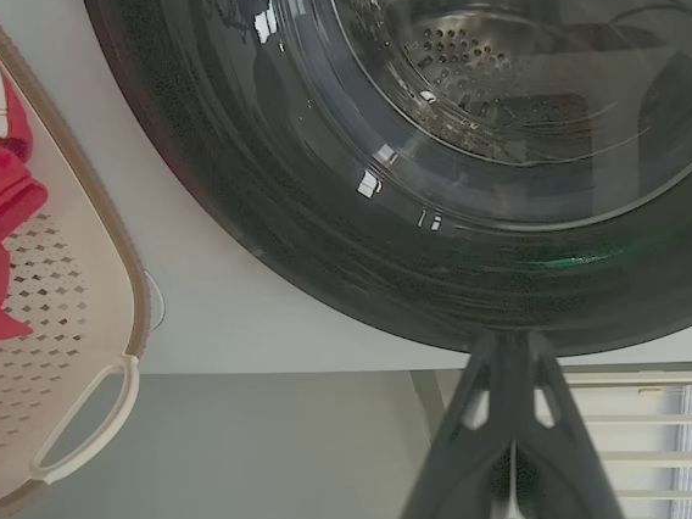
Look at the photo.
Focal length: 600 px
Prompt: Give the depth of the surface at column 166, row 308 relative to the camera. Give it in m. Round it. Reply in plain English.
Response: 0.57 m.

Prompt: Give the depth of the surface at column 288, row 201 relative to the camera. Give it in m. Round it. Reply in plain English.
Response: 0.42 m.

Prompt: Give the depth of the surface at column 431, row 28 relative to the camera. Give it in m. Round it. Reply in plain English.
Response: 0.40 m.

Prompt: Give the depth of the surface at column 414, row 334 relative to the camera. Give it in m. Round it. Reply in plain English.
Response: 0.45 m.

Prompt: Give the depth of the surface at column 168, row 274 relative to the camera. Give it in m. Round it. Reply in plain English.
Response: 0.55 m.

